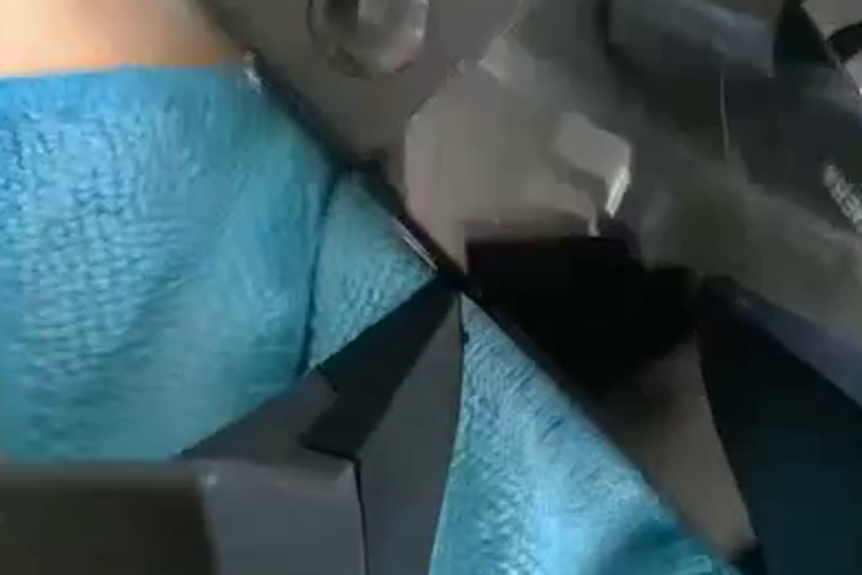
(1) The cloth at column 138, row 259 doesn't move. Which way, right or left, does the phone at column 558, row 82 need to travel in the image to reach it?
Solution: left
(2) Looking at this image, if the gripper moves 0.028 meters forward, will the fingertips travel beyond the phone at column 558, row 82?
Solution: yes
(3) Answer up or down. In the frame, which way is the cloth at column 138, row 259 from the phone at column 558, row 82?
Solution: down
